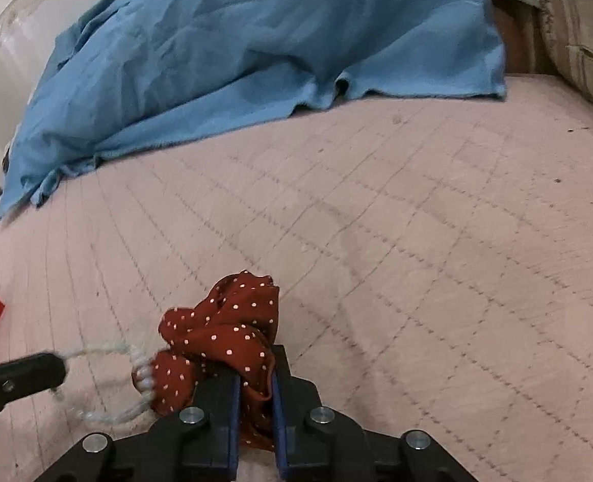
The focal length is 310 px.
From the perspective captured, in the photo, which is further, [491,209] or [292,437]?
[491,209]

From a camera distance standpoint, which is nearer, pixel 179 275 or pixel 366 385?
pixel 366 385

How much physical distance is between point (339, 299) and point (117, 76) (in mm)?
468

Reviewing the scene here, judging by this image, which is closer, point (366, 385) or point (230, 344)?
point (230, 344)

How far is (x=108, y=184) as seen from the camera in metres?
0.377

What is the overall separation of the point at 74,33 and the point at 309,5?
0.687 metres

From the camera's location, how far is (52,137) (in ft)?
1.433

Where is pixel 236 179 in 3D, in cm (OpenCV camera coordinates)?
(-5.4, -5.7, 28.2)

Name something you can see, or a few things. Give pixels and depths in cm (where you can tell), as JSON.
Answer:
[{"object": "red dotted scrunchie", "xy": [225, 333], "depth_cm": 10.9}, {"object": "bracelet", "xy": [123, 389]}]

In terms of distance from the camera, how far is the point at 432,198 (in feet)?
0.666

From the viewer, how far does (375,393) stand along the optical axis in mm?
125

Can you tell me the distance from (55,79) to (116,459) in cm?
84.0

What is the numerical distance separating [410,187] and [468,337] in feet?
0.392

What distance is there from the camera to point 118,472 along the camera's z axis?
50mm

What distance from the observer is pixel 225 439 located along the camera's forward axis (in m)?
0.065

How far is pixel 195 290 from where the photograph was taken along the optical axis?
7.71 inches

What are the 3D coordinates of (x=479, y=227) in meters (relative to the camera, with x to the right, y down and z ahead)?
(0.118, -0.011, 0.175)

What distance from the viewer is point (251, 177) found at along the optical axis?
0.278m
